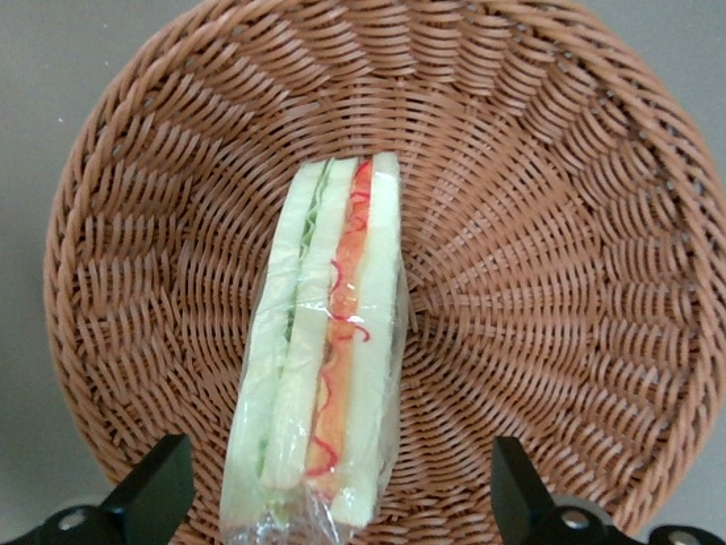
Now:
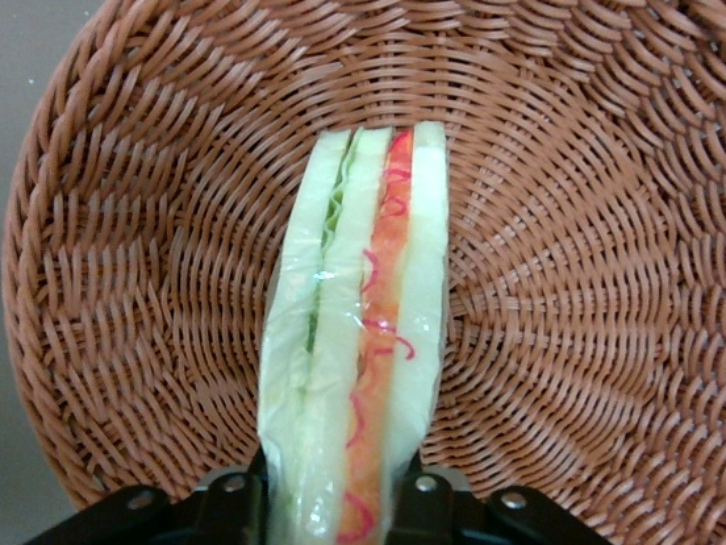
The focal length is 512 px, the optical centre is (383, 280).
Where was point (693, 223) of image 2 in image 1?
[611, 231]
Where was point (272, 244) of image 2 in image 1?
[264, 253]
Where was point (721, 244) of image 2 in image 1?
[632, 248]
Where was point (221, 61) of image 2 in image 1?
[219, 104]
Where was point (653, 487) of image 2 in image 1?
[585, 452]
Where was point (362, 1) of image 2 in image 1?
[333, 56]
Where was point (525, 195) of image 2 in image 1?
[471, 210]
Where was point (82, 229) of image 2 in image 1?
[107, 244]
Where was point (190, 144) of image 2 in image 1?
[194, 171]
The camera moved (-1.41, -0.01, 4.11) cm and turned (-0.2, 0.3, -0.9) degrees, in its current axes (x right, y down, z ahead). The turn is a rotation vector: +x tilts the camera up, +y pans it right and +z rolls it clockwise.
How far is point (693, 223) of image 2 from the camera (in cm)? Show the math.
Match in image 1: (611, 231)
Lens distortion: small
Corrected for the turn = (611, 231) rotated by (0.2, -0.3, 0.9) degrees = (609, 233)
Parallax in x = 609 − 693 = -84 px
Pixels from centre = 609 − 383 = 226 px
Depth = (focal length × move right − pixels from centre × move ahead) / parallax = (512 × (-1.41) − 226 × 4.11) / (-84) = (-721.92 − 928.86) / (-84) = -1650.78 / (-84) = 19.7 cm
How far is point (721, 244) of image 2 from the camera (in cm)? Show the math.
Match in image 1: (632, 248)
Lens distortion: small
Corrected for the turn = (632, 248) rotated by (0.2, -0.3, 0.9) degrees = (629, 250)
Parallax in x = 629 − 721 = -92 px
Pixels from centre = 629 − 383 = 246 px
Depth = (focal length × move right − pixels from centre × move ahead) / parallax = (512 × (-1.41) − 246 × 4.11) / (-92) = (-721.92 − 1011.06) / (-92) = -1732.98 / (-92) = 18.8 cm
